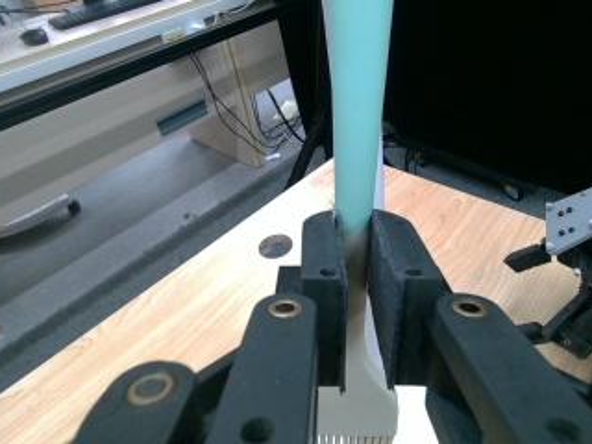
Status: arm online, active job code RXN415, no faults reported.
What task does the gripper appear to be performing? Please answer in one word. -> Grasping
Would you say the point near <357, 102> sits under 3 centimeters away from the camera? (yes/no) -> No.
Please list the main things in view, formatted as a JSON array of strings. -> ["black gripper", "utensil with a teal handle and a pale lower end", "wooden tabletop", "desk", "computer mouse", "keyboard", "cables", "grey floor"]
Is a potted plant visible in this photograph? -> No, there is no potted plant visible in this photograph.
From this vantage point, how far off is the point at <237, 39>? -> Roughly 158.2 centimeters.
Please determine how far apart the point near <357, 102> and the point at <232, 304> are. -> Roughly 46.0 centimeters.
Compare the depth of the point at <160, 235> and the point at <0, 71>; which is closer to the camera? -> The point at <0, 71>.
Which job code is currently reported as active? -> The active job code is RXN415.
